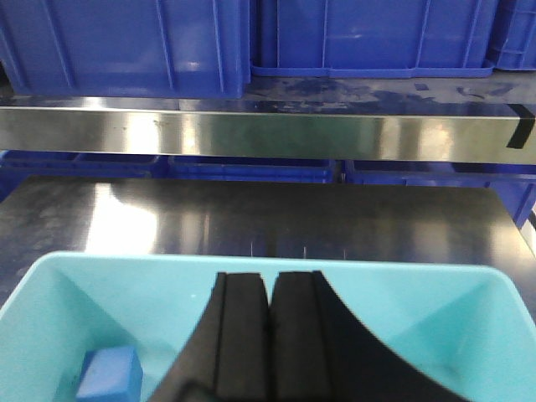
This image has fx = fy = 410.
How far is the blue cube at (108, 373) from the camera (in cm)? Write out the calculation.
Actual size: about 4.5 cm
Endpoints: (81, 373), (142, 373)
Size in pixels = 142 - 81 = 61 px
Depth = focal length * actual size / size in pixels = 410 * 4.5 / 61 = 30.2 cm
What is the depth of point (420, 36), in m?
0.581
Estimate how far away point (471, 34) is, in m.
0.580
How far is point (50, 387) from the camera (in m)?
0.293
